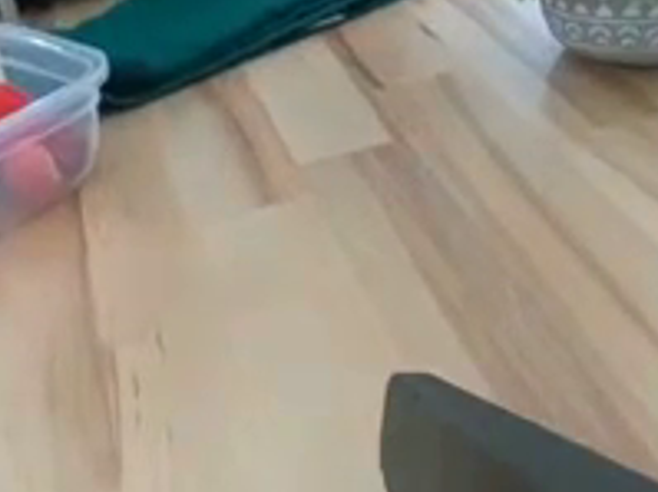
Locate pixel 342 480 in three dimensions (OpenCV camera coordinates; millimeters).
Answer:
(2, 65, 310)

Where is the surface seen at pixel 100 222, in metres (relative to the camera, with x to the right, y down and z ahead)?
(-0.096, -0.010, 0.444)

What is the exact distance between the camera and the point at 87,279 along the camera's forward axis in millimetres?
409

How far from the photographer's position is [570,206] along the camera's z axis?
1.343 feet

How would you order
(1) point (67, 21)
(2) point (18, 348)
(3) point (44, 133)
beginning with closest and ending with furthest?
(2) point (18, 348)
(3) point (44, 133)
(1) point (67, 21)

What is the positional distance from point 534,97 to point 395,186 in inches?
3.26

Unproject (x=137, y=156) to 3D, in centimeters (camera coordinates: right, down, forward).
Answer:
(-8.9, -4.1, 48.9)

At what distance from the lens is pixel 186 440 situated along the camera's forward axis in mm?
329

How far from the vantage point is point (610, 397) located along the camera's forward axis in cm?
33.0

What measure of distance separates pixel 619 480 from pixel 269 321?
11.35 inches

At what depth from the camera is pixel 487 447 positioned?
0.304 ft

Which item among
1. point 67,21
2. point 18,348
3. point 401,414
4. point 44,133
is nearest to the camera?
point 401,414

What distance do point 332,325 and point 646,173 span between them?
0.436 feet

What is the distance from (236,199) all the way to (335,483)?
0.166 m

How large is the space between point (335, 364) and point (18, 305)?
0.129m

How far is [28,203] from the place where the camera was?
44.7cm

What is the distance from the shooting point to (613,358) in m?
0.342

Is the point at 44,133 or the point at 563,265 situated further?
the point at 44,133

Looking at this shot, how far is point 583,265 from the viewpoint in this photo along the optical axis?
1.251ft

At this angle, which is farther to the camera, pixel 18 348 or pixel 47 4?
pixel 47 4

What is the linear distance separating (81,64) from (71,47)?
0.016m

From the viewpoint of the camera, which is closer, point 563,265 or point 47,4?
point 563,265

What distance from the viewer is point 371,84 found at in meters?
0.515
